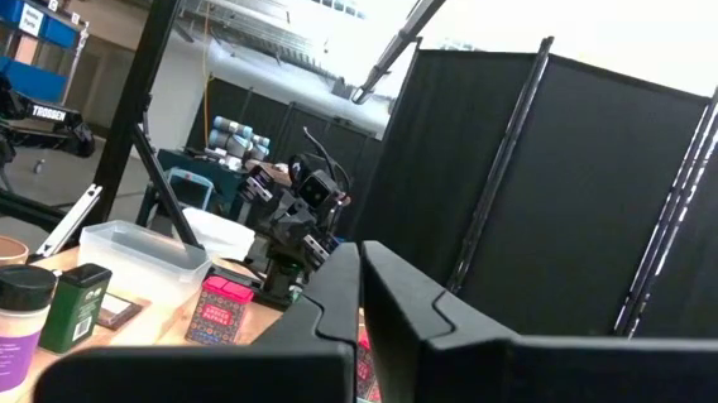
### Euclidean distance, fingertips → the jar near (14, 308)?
The jar near (14, 308) is 33.2 cm away.

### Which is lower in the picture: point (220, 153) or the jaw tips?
In the picture, the jaw tips appear lower than point (220, 153).

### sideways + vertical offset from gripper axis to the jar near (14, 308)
Go 24.8 cm to the left and 14.3 cm down.

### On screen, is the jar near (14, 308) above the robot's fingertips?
No.

